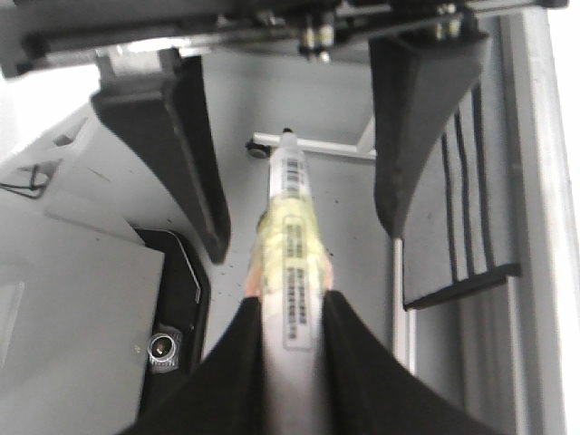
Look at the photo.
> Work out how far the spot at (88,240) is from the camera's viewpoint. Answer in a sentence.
The spot at (88,240) appears at a camera distance of 64.7 cm.
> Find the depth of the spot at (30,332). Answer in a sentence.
Measured from the camera, the spot at (30,332) is 52.3 cm away.
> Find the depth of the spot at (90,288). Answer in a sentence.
Looking through the camera, the spot at (90,288) is about 65.1 cm away.
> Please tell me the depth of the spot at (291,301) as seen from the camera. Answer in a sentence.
The range from the camera to the spot at (291,301) is 10.0 cm.
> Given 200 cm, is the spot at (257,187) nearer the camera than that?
yes
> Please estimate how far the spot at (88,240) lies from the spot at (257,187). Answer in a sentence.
The segment joining the spot at (88,240) and the spot at (257,187) has a length of 56.7 cm.
